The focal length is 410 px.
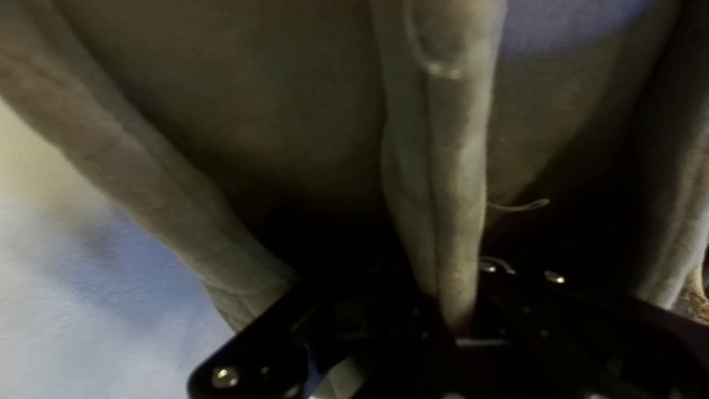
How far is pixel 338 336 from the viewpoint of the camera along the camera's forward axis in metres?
0.119

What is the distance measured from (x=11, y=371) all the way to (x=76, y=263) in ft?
0.524

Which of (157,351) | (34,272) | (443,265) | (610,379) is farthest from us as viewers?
(157,351)

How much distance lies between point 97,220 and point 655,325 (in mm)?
719

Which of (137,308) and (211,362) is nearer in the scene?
(211,362)

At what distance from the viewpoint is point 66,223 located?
59.2 cm

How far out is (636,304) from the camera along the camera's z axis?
10.7cm

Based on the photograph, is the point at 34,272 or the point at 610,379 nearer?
the point at 610,379

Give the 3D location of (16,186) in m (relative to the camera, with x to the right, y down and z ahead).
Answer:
(-0.468, -0.021, 0.559)

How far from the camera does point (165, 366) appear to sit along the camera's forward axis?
614mm

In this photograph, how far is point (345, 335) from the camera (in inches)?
4.71

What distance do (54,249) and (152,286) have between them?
0.153 m

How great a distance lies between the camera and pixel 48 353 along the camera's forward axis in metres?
0.490

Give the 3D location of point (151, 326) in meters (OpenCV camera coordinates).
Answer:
(-0.318, 0.192, 0.628)

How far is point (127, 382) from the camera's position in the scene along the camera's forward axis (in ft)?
1.817

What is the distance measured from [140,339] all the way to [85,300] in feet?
0.319

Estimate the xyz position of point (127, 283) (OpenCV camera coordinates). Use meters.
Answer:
(-0.355, 0.126, 0.628)

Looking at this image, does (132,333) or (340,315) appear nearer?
(340,315)

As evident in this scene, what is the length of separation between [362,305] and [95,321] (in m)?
0.583

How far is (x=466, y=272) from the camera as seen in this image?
0.108 meters

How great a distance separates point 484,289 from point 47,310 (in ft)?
1.951

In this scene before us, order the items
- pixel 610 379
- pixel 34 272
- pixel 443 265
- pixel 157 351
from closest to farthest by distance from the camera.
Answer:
pixel 610 379 → pixel 443 265 → pixel 34 272 → pixel 157 351

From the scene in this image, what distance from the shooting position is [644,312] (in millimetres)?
104
